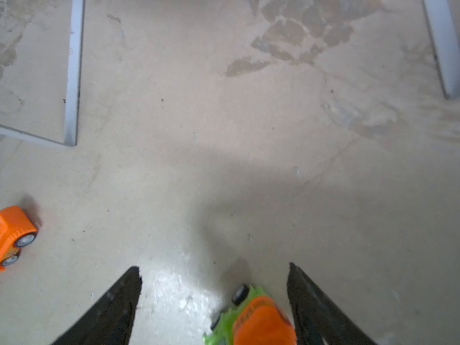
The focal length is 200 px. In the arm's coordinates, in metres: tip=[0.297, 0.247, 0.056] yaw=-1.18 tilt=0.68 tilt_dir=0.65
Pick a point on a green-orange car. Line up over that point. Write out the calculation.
Green-orange car: pixel (251, 319)
Where the gripper would land: (224, 259)
Error right in the image ≈ 0.019 m
Error up in the image ≈ -0.015 m
Image right, in the arm's axes = (cos(yaw), sin(yaw)) = (cos(-1.18), sin(-1.18)) = (0.381, -0.925)
Image up, in the arm's axes = (-sin(yaw), cos(yaw)) = (0.925, 0.381)
Move = error right * image right + error up * image up = 0.019 * (0.381, -0.925) + (-0.015) * (0.925, 0.381) = (-0.007, -0.023) m
Goal = tip + move = (0.297, 0.247) + (-0.007, -0.023) = (0.290, 0.224) m
Length of the move = sqrt((-0.007)^2 + (-0.023)^2) = 0.024 m
Lined up to begin with (within 0.02 m)? 0.024 >= 0.02, so no
